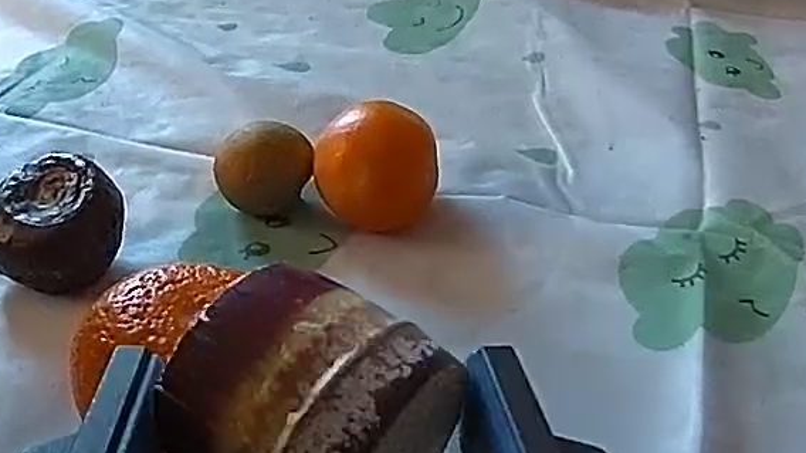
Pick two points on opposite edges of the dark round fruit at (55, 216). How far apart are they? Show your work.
Actual span ≈ 3.7 cm
Edges: (29, 288), (78, 156)
Span in pixels = √((78 − 29)² + (288 − 156)²) = 141 px
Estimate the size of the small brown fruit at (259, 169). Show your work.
Actual span ≈ 2.6 cm
Edges: (239, 210), (283, 124)
Span in pixels = √((283 − 239)² + (210 − 124)²) = 97 px
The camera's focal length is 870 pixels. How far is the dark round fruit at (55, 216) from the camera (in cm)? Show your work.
Depth = focal length × actual span ÷ span in pixels = 870 × 3.7 ÷ 141 = 22.8 cm
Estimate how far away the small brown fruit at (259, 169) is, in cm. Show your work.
Depth = focal length × actual span ÷ span in pixels = 870 × 2.6 ÷ 97 = 23.3 cm
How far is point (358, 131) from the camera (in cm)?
22.7
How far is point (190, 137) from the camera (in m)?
0.280
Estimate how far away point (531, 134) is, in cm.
27.5
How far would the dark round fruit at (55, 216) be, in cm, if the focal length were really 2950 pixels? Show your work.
Depth = focal length × actual span ÷ span in pixels = 2950 × 3.7 ÷ 141 = 77.4 cm
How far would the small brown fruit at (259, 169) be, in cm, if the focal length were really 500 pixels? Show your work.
Depth = focal length × actual span ÷ span in pixels = 500 × 2.6 ÷ 97 = 13.4 cm
